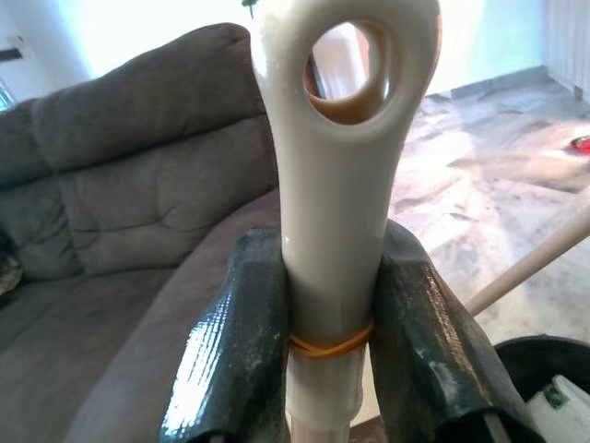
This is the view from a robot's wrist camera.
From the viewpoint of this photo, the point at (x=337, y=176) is 0.062 m away.
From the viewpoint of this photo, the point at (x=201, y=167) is 0.898 m away.
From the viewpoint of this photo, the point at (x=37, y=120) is 1.014 m away.
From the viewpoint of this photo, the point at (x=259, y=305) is 0.062 m away.
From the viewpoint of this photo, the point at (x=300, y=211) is 0.067 m away.
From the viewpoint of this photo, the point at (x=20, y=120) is 1.043 m away.
